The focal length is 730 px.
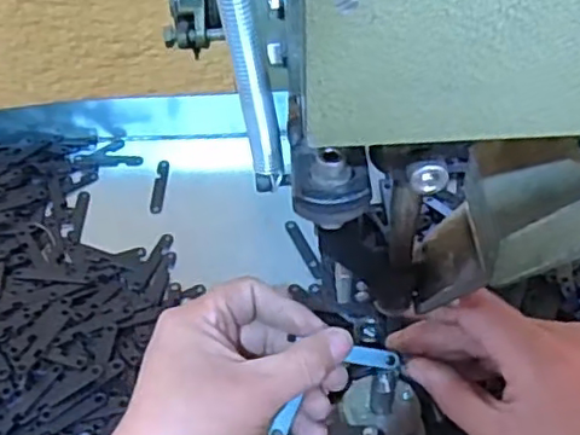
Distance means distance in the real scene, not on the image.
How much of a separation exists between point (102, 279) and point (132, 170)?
4.27 inches

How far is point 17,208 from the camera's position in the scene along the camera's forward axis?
505mm

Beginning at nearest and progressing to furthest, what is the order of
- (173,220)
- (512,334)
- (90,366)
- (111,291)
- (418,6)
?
(418,6), (512,334), (90,366), (111,291), (173,220)

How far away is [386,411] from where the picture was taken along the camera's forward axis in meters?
0.39

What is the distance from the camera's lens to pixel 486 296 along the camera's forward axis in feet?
1.04

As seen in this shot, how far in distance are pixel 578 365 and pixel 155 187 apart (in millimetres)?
325

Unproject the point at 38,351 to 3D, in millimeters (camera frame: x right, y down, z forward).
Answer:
(-143, 76, 410)

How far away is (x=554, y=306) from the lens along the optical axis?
42.3 cm

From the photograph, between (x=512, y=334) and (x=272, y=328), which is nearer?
(x=512, y=334)

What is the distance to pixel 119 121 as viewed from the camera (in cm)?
57.8

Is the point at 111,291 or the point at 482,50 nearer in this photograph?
the point at 482,50

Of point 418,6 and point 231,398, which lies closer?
point 418,6

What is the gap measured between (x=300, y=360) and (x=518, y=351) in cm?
9.4

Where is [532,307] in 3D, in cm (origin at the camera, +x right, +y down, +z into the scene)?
(13.8, 5.1, 42.5)

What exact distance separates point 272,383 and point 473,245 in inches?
4.16

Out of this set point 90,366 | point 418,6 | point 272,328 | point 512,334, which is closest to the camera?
point 418,6

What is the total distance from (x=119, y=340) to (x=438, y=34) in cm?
30.0

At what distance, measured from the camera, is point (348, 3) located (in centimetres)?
17.5

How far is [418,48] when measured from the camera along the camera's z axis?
186 mm

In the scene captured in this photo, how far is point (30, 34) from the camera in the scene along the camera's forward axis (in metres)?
1.31

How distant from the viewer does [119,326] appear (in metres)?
0.43

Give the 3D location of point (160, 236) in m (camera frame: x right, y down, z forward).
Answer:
(-0.089, 0.013, 0.498)

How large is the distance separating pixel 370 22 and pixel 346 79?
0.02m
